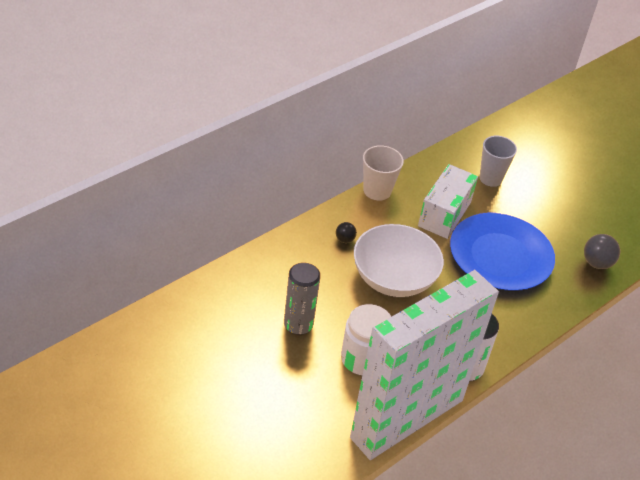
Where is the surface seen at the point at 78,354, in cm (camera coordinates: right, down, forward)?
(-40.0, 19.0, 172.6)

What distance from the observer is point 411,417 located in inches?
64.24

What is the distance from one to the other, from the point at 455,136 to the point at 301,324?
649 mm

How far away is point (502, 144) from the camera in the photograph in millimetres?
2094

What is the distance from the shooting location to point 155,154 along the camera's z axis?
193.0 centimetres

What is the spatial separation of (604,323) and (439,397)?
1274 mm

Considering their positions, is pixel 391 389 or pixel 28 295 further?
pixel 28 295

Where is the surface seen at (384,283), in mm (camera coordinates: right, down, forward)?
(117, 79, 1893)

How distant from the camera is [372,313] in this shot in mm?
1712

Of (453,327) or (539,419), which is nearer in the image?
(453,327)

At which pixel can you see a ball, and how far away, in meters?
(602, 251), 1.929 meters

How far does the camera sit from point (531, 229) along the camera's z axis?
2.01 m

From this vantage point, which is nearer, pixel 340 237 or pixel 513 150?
pixel 340 237

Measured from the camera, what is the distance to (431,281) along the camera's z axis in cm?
183.6

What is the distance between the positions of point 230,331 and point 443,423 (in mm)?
392

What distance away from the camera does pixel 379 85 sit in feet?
7.47

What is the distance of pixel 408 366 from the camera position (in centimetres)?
149.6

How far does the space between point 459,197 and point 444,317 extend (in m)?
0.53
